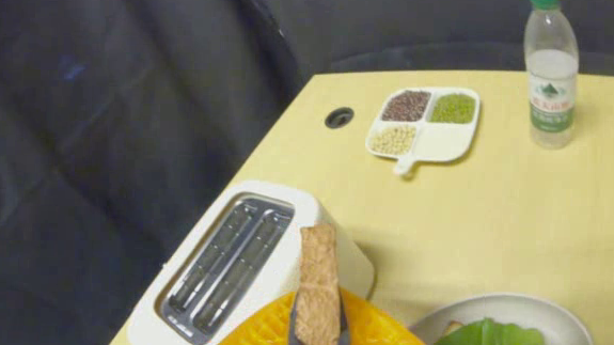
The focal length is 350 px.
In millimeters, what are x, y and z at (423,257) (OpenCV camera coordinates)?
(126, 108, 357)

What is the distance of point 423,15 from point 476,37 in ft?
0.359

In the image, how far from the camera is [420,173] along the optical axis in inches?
17.39

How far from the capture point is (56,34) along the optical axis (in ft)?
1.660

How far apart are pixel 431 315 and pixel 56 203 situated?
697mm

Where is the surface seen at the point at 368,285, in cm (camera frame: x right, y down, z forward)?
(6.3, 13.6, 34.4)

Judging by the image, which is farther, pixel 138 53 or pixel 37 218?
pixel 138 53

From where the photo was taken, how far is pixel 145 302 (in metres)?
0.247

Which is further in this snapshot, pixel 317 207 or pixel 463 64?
pixel 463 64

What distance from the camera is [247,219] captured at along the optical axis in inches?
10.94

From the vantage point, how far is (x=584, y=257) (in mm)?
260

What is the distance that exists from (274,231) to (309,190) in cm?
25.5

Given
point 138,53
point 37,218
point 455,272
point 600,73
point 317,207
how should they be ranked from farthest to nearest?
point 138,53, point 37,218, point 600,73, point 455,272, point 317,207

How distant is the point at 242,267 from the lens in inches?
9.63

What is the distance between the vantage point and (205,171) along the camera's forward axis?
2.639ft

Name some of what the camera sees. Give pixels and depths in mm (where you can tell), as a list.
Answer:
- yellow tabletop (538,232): 307 mm
- shallow white bowl-shaped plate (560,328): 219 mm
- water bottle (551,66)
- white two-slot toaster (229,275): 244 mm

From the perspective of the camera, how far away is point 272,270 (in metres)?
0.229

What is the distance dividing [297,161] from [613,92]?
539 mm
